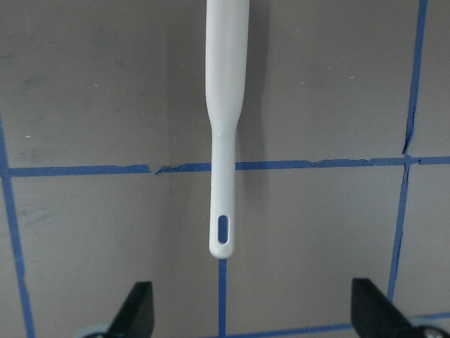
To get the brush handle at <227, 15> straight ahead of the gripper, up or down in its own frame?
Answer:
up
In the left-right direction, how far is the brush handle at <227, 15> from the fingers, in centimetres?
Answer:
1.2 centimetres left
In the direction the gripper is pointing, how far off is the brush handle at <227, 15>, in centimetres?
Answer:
15.5 centimetres
